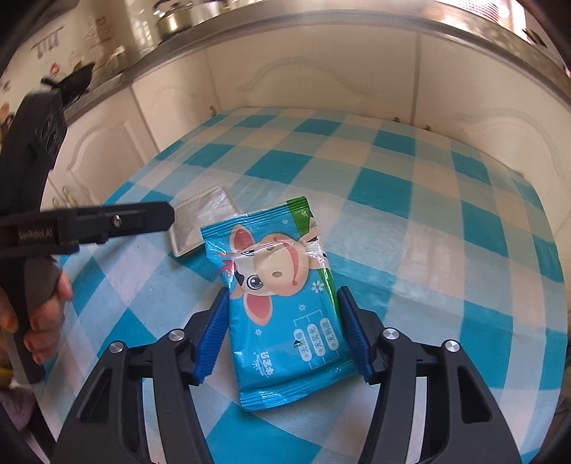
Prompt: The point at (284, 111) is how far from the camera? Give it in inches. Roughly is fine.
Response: 13 in

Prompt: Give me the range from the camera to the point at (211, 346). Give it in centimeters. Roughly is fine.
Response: 8 cm

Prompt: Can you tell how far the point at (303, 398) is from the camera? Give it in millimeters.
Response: 93 mm

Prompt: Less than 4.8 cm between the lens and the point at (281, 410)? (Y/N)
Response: N

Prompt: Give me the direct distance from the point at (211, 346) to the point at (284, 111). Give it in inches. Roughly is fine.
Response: 15 in

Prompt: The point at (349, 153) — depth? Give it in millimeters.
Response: 230 mm

